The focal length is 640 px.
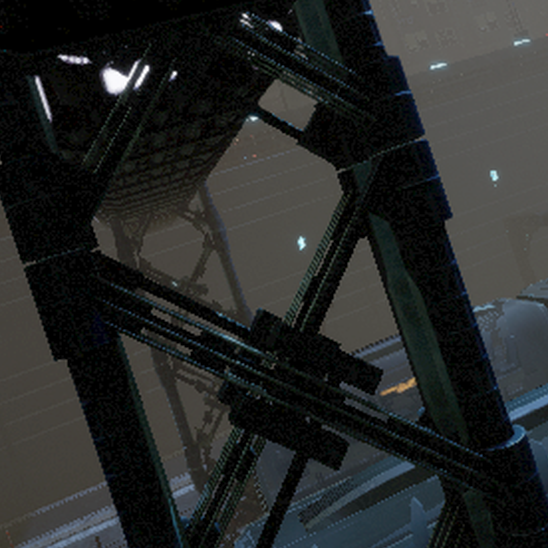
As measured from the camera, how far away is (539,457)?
983 centimetres

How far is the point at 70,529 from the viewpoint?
2651cm

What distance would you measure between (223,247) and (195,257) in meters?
13.3

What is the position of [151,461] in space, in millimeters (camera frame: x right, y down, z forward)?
(-815, 1249, 4589)

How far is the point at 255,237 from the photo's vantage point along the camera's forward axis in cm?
3175

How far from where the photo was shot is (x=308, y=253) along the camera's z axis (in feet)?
106

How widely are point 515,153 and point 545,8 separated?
1795 cm

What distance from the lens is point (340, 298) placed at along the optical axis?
32.6 m

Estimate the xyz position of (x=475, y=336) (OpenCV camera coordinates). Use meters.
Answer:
(1.53, 0.45, 4.80)

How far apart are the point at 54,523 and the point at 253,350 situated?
2653 centimetres

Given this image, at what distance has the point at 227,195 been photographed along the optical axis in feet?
103

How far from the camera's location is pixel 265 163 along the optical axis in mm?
31672

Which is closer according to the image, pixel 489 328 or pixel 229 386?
pixel 229 386

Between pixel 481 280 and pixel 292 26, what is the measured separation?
29923mm

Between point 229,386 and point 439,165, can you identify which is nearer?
point 229,386

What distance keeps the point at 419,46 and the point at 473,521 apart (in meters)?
43.1

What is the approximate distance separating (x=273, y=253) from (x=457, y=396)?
2720cm

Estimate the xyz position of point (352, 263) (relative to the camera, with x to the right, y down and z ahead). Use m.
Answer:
(4.13, -0.70, 32.64)

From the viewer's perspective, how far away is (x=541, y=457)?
9.79 meters

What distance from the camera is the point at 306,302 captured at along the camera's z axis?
567cm
